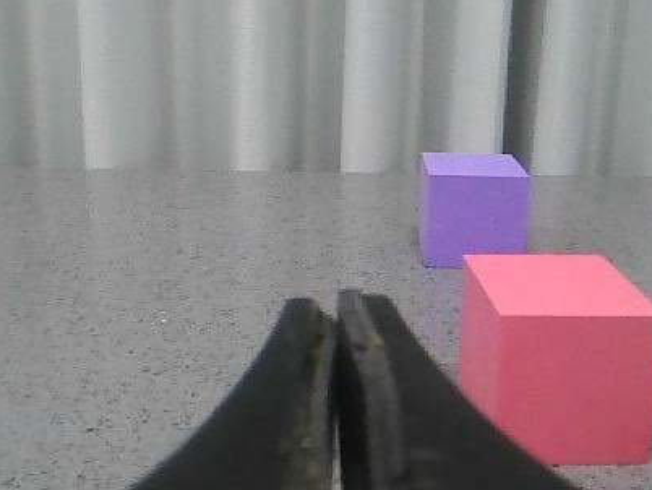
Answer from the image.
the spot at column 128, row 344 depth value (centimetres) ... 39.5
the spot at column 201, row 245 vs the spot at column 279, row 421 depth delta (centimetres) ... 44.5
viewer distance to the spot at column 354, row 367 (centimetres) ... 10.2
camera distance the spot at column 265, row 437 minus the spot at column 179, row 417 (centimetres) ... -25.5
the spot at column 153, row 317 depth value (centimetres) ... 42.6
